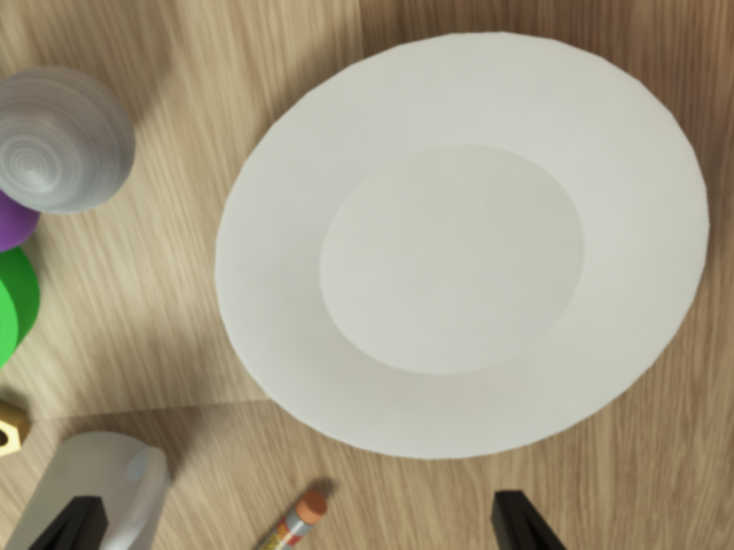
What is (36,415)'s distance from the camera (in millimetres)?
320

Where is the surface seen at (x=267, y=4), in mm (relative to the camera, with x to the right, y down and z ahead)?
(-37, -102, 224)

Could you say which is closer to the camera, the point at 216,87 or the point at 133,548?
the point at 216,87

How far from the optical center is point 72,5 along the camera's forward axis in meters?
0.220

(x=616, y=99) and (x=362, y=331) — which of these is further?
(x=362, y=331)

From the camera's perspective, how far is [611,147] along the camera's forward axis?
0.246 metres

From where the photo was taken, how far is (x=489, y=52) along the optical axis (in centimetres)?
22.0

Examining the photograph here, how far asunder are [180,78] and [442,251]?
0.134m

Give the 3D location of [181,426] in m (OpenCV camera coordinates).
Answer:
(-0.104, 0.085, 0.331)

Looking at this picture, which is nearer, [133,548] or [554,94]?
[554,94]

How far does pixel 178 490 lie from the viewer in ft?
1.170

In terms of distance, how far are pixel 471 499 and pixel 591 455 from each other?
0.074 m

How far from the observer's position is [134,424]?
328 millimetres

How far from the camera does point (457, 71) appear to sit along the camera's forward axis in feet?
0.739

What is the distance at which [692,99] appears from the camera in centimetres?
25.2

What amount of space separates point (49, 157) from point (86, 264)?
0.091 metres

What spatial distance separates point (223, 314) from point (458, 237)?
4.40 inches
